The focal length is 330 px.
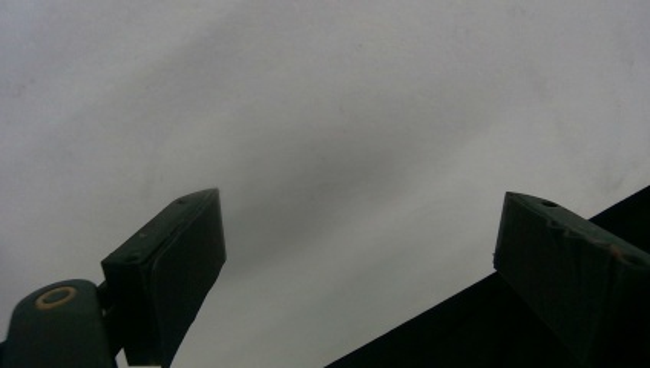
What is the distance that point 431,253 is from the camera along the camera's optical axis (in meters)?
0.15

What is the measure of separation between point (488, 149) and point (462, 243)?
0.04 metres

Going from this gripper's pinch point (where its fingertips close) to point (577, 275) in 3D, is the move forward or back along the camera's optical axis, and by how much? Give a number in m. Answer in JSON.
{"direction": "back", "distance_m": 0.047}

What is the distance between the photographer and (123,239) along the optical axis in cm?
13.7

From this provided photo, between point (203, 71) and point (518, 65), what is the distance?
0.12 m

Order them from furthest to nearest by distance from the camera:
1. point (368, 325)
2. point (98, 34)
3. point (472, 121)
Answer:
1. point (368, 325)
2. point (472, 121)
3. point (98, 34)

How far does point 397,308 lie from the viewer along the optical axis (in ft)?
0.52

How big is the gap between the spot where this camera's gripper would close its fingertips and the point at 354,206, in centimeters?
2.8

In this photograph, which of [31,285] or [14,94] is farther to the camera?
[31,285]

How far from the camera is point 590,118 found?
0.14 m

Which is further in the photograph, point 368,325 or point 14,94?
point 368,325

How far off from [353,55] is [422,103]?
0.108 feet

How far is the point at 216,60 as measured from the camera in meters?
0.12

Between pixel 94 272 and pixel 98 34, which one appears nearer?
pixel 98 34

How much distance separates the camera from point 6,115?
12.0 cm

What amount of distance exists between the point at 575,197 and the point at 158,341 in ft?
0.56

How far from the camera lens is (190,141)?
128mm

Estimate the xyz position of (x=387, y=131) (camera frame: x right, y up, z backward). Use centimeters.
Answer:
(2.5, 2.1, -13.3)

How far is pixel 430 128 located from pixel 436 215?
3.9cm

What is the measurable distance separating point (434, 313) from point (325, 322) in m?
0.05

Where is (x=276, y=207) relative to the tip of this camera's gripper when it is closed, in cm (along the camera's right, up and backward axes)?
(-3.0, -0.2, -2.5)

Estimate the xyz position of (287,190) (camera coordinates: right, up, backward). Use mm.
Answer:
(-16, -3, -137)

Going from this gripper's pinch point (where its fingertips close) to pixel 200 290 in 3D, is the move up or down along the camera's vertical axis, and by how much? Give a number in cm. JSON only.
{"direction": "down", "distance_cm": 2.0}

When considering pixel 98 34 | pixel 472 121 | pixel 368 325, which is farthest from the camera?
pixel 368 325

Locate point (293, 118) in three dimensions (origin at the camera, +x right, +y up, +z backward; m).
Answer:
(-0.012, 0.025, -0.129)

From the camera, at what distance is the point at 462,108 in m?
0.13

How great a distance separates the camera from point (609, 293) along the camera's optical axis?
0.06 meters
